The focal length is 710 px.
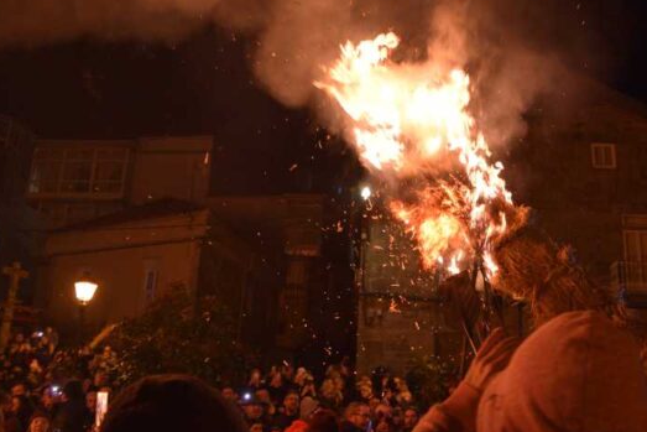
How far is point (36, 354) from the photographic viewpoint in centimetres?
1671

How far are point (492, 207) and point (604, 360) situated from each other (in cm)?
555

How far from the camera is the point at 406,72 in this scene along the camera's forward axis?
1021 centimetres

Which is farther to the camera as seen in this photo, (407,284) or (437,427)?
(407,284)

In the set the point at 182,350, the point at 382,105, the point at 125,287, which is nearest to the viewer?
the point at 382,105

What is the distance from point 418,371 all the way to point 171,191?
1351 cm

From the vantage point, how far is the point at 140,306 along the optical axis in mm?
23675

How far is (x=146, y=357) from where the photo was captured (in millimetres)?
15299

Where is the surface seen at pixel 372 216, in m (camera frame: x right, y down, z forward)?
(1.62, -0.01, 22.98)

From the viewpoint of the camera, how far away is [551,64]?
19.2 metres

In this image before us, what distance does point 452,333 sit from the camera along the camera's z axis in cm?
2132

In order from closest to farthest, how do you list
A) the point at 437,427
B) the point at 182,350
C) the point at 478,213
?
the point at 437,427 < the point at 478,213 < the point at 182,350

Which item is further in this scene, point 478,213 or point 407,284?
point 407,284

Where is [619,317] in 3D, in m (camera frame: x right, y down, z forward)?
(2.23, 0.76, 5.26)

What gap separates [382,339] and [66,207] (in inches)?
595

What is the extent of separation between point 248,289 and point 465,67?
49.5 ft

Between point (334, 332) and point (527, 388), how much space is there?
28.3 meters

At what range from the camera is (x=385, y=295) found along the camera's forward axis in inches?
851

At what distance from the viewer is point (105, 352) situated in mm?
15409

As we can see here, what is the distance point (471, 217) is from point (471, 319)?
301cm

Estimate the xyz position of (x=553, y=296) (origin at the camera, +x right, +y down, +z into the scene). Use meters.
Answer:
(1.77, 0.62, 5.39)

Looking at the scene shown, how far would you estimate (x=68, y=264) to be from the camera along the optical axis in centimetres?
2538

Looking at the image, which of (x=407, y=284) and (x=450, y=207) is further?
(x=407, y=284)
